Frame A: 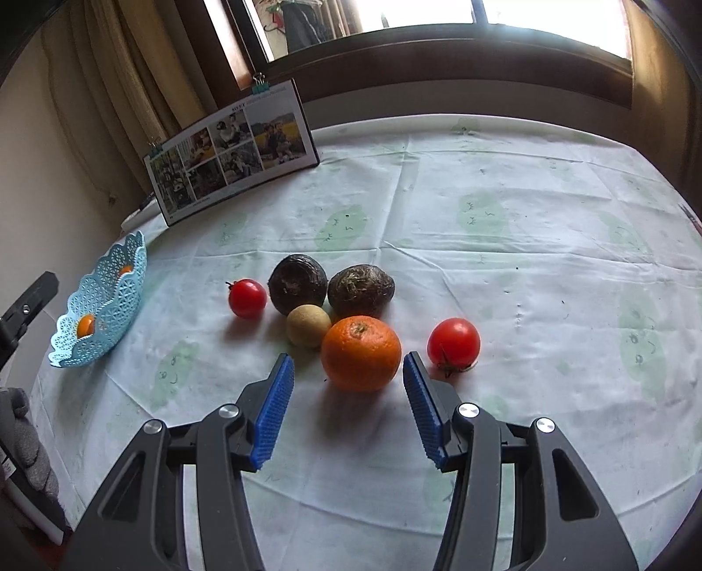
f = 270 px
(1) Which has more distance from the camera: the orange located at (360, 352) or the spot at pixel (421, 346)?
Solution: the spot at pixel (421, 346)
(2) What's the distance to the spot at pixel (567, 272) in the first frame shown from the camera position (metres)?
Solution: approx. 0.142 m
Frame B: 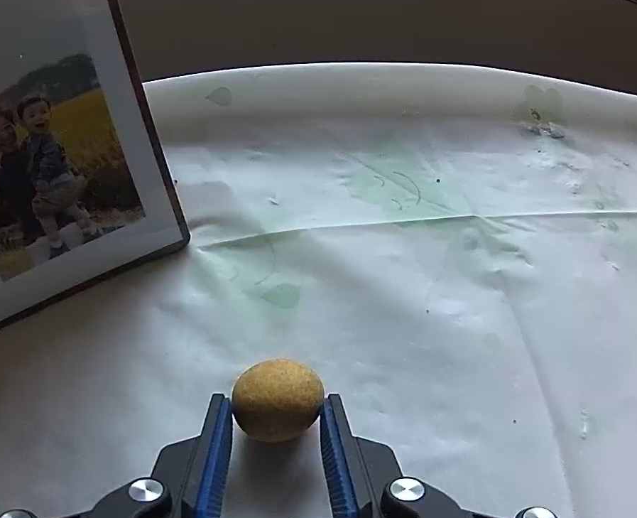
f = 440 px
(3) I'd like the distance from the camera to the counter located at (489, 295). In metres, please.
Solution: approx. 0.165 m
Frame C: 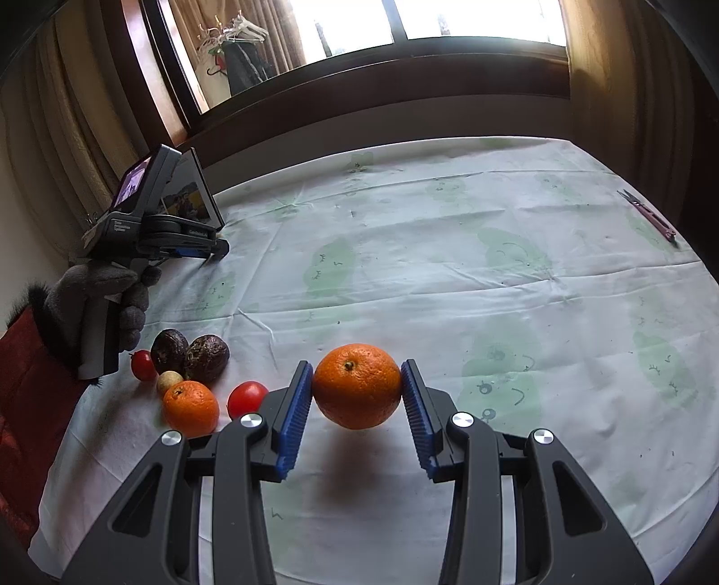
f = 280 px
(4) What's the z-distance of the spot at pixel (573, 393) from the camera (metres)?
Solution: approx. 0.105 m
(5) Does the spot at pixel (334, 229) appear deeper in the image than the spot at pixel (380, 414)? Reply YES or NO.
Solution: YES
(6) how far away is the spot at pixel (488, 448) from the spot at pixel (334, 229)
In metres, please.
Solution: approx. 0.245 m
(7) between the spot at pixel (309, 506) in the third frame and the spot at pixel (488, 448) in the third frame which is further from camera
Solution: the spot at pixel (309, 506) in the third frame
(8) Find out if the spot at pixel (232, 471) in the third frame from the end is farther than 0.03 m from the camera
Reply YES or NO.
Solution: YES
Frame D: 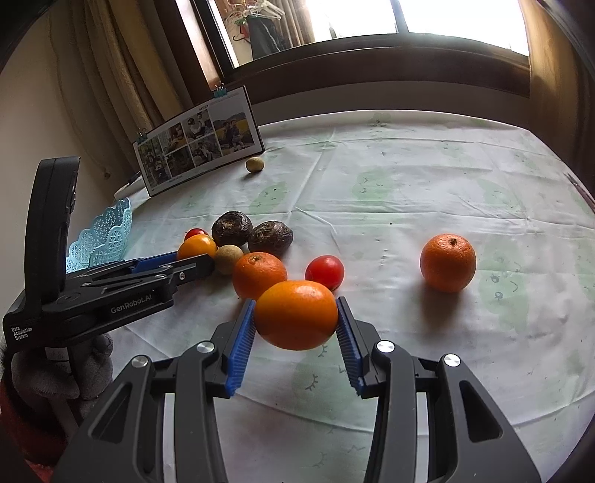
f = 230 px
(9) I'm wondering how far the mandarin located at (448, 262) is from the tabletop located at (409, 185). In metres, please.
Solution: approx. 0.131 m
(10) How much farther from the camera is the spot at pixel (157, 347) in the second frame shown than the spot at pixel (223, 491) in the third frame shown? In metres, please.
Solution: 0.101 m
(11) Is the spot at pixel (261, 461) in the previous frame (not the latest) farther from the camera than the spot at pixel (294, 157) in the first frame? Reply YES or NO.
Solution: NO
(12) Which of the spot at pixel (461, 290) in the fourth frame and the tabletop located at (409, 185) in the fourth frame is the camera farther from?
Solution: the tabletop located at (409, 185) in the fourth frame
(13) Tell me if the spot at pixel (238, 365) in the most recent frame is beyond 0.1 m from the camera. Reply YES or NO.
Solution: NO
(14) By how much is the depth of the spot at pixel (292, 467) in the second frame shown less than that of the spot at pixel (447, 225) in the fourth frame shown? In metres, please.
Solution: 0.043 m
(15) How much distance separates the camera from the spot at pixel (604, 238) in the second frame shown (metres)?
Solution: approx. 0.190 m
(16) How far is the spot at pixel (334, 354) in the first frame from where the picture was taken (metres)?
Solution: approx. 0.121 m
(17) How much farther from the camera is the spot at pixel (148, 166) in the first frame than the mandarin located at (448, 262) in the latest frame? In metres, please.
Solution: 0.225 m
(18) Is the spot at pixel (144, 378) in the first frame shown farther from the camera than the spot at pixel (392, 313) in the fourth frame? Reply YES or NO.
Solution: YES
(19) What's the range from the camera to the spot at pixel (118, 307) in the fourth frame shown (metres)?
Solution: approx. 0.089 m
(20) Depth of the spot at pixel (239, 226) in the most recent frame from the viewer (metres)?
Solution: approx. 0.208 m
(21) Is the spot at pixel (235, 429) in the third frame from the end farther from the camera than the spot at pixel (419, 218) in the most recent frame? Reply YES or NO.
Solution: NO
